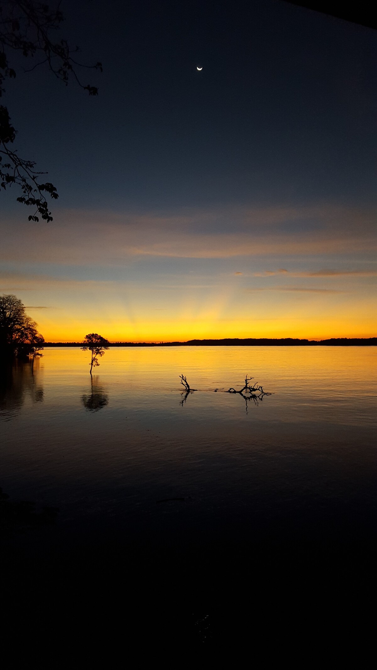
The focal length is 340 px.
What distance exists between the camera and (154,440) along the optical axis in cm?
2844

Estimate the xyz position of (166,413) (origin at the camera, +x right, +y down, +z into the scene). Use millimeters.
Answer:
(-2566, 9231, 40312)

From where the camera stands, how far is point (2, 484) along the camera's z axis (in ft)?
60.9

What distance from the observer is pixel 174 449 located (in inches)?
1019

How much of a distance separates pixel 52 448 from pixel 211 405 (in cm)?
2441

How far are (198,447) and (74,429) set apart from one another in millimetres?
12984

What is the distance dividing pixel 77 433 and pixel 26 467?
960 cm

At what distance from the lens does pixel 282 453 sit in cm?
2478

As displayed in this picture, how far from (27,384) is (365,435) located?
217 feet

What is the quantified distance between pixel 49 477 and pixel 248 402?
3381 cm

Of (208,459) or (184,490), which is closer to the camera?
(184,490)

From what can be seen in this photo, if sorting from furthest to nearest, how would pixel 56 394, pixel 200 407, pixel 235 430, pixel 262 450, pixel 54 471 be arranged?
pixel 56 394, pixel 200 407, pixel 235 430, pixel 262 450, pixel 54 471

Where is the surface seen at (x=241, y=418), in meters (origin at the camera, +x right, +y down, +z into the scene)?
(5.84, 9.16, 37.59)

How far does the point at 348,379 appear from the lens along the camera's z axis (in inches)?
3044

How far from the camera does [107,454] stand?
24703 millimetres

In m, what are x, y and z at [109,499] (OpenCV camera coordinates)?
(-3.84, 7.99, 16.67)

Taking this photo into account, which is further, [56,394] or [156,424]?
[56,394]

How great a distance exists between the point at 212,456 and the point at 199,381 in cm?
5128

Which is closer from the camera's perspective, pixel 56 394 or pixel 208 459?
pixel 208 459

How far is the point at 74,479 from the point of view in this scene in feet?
64.0

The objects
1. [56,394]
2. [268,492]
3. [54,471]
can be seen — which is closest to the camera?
[268,492]

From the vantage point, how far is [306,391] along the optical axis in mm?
58375

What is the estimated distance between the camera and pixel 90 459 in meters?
23.4
